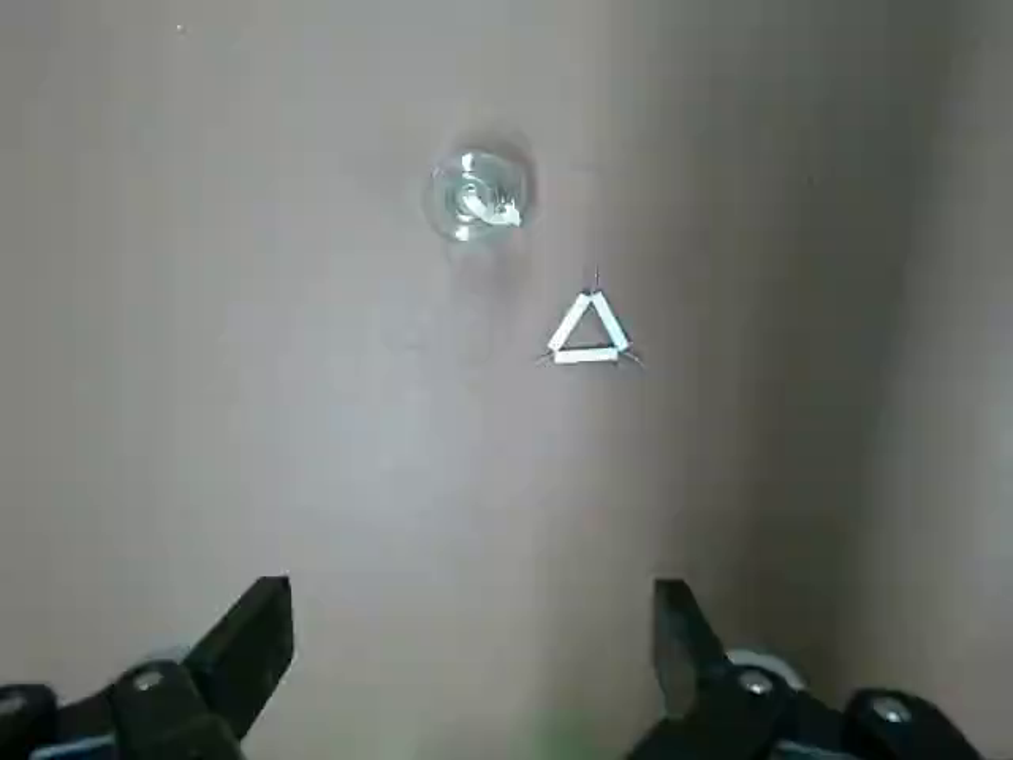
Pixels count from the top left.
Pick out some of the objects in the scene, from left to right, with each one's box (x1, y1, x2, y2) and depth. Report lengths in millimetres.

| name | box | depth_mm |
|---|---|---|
| clear glass cup | [424, 149, 529, 242] | 525 |
| white triangle | [548, 290, 630, 364] | 549 |

